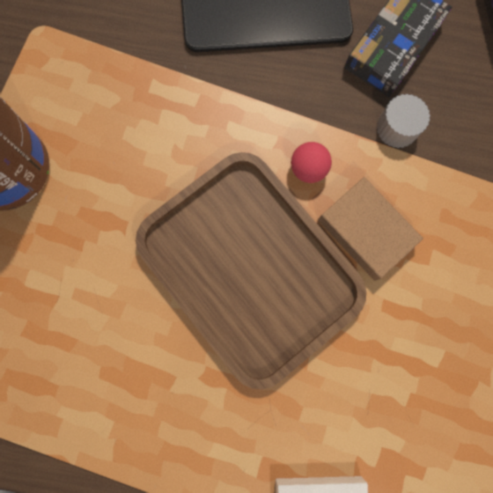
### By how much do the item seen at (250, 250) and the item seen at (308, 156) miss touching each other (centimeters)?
1.2

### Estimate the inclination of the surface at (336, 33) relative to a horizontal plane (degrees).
2

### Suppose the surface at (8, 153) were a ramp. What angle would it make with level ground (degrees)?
90

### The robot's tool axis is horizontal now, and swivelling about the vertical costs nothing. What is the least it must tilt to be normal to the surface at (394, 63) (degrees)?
90

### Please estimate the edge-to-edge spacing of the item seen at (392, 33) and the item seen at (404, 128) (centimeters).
1.0

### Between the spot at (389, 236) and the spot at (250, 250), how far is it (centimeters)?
11.1

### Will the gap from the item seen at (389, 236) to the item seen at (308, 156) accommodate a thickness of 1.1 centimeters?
Yep.

